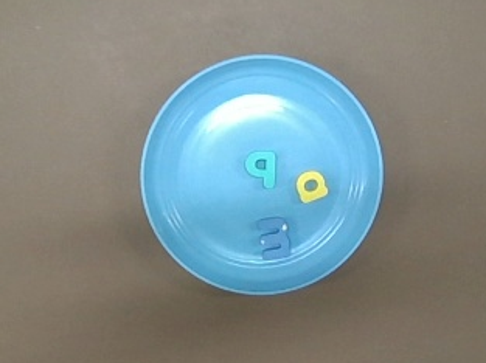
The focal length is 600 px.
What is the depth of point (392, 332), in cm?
53.7
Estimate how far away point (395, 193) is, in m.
0.515
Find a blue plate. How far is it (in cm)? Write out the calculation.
Location: (263, 162)
Endpoints: (142, 175), (382, 175)
Size in the image = 382 - 142 = 240 px
Actual size ~ 19.7 cm
Depth = focal length * actual size / size in the image = 600 * 19.7 / 240 = 49.2 cm
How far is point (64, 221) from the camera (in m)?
0.527
